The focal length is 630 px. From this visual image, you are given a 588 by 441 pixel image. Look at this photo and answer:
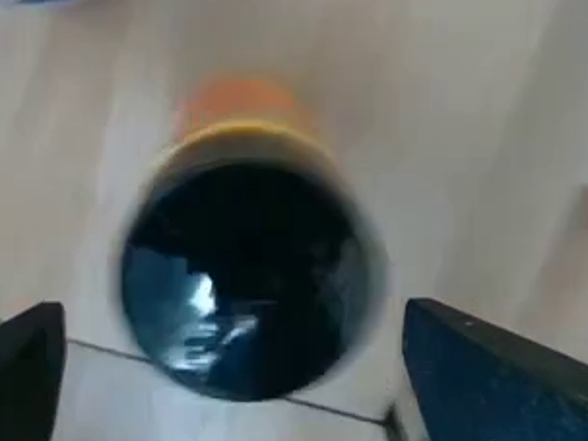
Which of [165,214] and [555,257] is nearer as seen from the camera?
[165,214]

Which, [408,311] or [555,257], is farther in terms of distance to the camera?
[555,257]

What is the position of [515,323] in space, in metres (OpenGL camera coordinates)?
(0.091, -0.043, -0.288)

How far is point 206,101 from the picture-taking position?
0.603 feet

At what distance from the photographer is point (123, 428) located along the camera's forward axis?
293 mm

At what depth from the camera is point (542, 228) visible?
0.275 metres

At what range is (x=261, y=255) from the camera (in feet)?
0.368

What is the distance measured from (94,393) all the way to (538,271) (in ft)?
0.661

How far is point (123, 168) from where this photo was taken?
8.14 inches

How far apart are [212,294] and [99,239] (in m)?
0.116

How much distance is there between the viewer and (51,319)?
9.2 centimetres

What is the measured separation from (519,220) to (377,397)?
0.303ft

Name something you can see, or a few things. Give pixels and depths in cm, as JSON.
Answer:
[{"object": "orange jar", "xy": [247, 278], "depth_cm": 11.2}]

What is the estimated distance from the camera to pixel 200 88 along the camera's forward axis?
0.659ft

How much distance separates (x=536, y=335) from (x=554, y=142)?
3.27 inches

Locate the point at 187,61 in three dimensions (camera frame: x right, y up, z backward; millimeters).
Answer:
(-34, 51, -198)

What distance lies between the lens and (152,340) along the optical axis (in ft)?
0.372

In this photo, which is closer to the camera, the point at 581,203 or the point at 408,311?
the point at 408,311
